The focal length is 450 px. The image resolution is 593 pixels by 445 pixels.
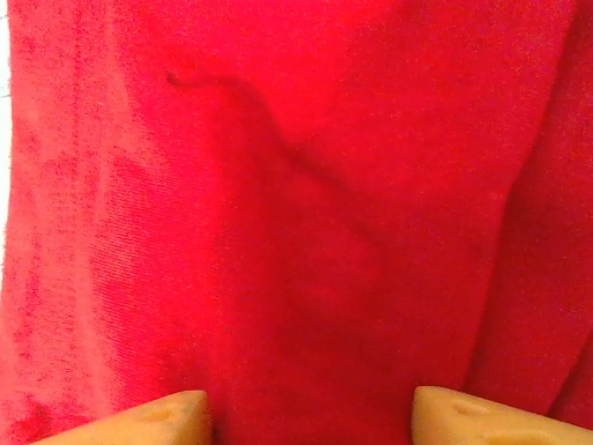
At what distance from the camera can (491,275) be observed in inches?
4.22

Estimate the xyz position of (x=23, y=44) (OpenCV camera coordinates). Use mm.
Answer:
(-81, -53, 136)

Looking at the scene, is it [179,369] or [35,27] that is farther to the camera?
[35,27]

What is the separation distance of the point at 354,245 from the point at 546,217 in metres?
0.046

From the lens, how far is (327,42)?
10.7cm

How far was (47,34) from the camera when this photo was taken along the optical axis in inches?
5.14

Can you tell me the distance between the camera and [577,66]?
0.340 ft

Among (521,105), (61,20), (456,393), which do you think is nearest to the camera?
(456,393)

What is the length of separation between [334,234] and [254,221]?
20mm

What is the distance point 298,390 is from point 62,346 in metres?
0.072

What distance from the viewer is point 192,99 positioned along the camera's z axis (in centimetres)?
11.1

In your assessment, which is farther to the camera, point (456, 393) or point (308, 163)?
point (308, 163)

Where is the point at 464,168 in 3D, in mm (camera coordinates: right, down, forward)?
(40, -13, 106)

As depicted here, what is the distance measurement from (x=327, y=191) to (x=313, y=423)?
56mm

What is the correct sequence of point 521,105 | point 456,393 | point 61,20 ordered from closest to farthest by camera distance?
point 456,393 < point 521,105 < point 61,20

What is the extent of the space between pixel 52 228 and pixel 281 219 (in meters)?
0.071

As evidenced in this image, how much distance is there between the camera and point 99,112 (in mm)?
122

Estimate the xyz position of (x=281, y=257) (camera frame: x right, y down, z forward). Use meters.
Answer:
(-0.004, 0.008, 0.110)

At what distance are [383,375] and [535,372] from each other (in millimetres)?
36

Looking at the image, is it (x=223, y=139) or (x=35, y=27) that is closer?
(x=223, y=139)

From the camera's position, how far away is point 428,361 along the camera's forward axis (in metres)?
0.107

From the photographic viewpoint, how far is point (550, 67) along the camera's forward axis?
10.4cm

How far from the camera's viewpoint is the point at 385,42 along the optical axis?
0.105 m
